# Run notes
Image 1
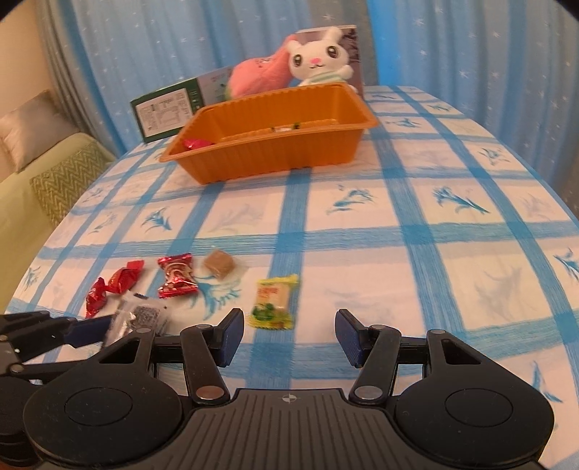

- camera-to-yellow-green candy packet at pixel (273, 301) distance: 18.6 centimetres
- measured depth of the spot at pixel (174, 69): 81.0 centimetres
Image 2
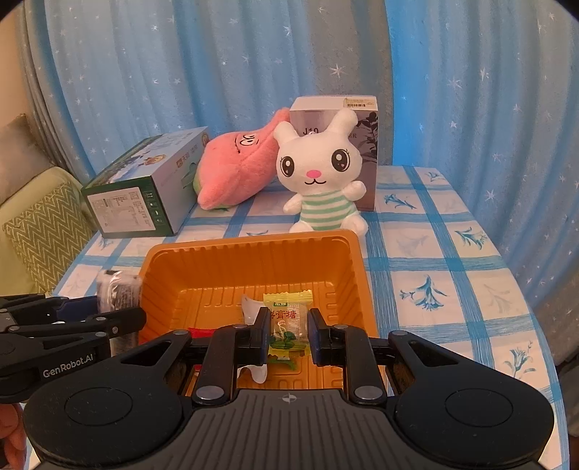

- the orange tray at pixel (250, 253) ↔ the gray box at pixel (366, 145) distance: 23.5 centimetres
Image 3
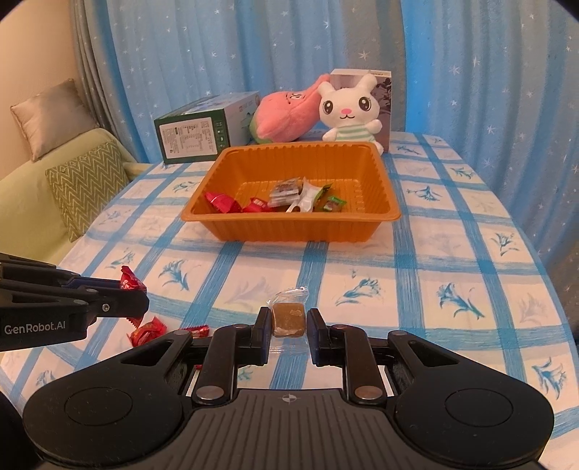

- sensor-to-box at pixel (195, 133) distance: 56.3 centimetres
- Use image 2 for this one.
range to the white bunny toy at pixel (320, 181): 34.8 centimetres
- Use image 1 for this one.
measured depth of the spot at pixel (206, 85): 52.8 centimetres
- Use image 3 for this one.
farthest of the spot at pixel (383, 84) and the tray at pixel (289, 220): The spot at pixel (383, 84)
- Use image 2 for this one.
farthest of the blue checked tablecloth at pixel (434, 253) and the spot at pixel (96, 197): The spot at pixel (96, 197)
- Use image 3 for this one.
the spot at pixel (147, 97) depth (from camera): 103.3 centimetres
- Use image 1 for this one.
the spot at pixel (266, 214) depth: 28.0 centimetres
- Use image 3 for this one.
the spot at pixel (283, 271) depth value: 32.7 centimetres
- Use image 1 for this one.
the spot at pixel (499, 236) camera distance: 19.9 centimetres
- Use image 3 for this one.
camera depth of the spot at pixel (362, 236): 34.0 centimetres
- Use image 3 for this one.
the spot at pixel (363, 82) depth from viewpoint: 45.4 centimetres
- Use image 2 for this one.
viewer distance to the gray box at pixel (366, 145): 37.5 centimetres
